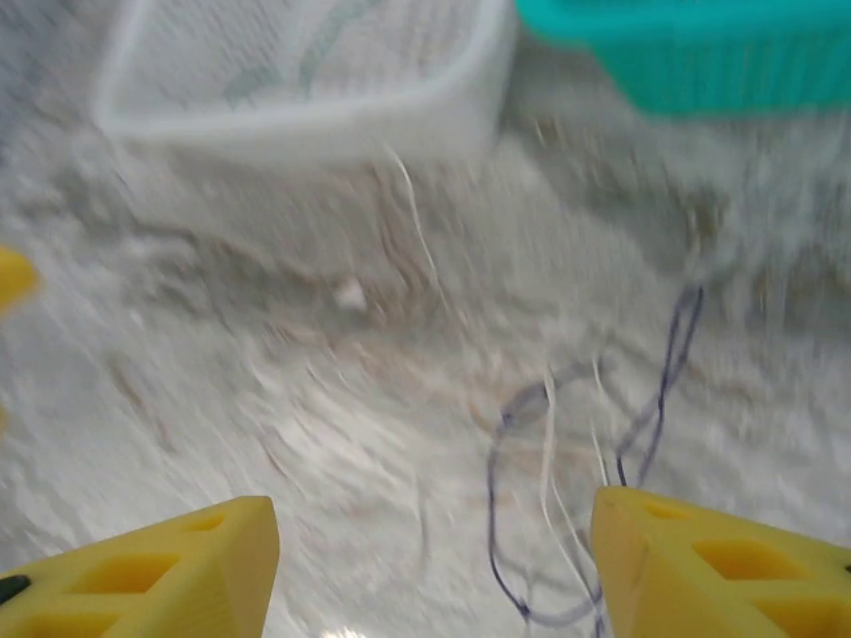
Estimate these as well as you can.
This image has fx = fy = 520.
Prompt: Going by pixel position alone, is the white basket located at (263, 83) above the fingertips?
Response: yes

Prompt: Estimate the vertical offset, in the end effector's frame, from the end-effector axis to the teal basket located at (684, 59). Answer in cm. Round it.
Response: up: 8 cm

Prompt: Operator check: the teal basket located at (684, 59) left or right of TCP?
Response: right

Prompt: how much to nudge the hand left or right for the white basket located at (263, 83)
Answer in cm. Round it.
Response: left: 12 cm

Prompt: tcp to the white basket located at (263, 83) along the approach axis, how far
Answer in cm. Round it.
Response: 37 cm

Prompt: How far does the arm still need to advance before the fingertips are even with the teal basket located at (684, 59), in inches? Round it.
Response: 6 in

